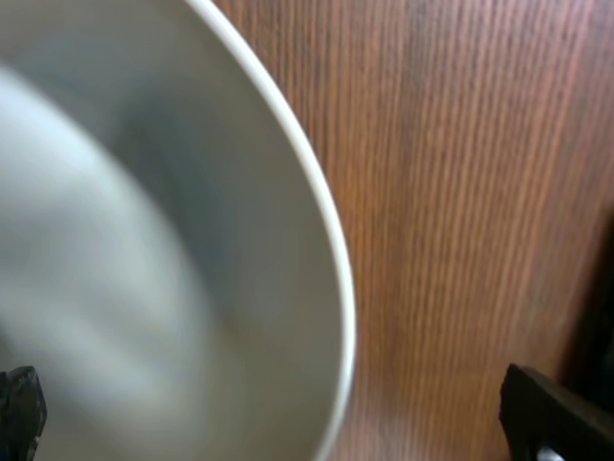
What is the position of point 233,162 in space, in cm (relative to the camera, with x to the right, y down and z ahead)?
(-2.1, -2.0, 12.9)

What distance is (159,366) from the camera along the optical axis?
0.154 meters

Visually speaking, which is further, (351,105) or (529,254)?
(529,254)

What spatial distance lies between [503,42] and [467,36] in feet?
0.035

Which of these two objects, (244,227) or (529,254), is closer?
(244,227)

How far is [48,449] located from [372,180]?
151mm

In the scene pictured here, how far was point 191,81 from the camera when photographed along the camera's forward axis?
0.390ft

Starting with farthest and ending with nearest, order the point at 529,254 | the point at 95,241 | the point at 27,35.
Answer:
the point at 529,254
the point at 95,241
the point at 27,35

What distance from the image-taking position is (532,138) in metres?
0.142

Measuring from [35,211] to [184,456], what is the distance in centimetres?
10.3

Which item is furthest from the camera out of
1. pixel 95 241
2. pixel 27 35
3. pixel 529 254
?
pixel 529 254

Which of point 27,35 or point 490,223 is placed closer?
point 27,35

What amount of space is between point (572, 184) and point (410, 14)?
76 millimetres

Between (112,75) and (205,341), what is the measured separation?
0.089 meters

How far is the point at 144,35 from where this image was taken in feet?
0.371

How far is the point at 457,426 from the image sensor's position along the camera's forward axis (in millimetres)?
186

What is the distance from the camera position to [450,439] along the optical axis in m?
0.188

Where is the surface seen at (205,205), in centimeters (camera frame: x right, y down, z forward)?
(-3.1, -0.8, 13.4)

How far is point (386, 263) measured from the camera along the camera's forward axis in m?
0.152

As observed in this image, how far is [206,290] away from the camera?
0.145 metres

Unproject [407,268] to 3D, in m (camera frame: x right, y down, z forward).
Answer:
(0.033, 0.012, 0.154)

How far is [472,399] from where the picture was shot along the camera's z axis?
181mm

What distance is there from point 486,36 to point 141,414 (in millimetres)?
165
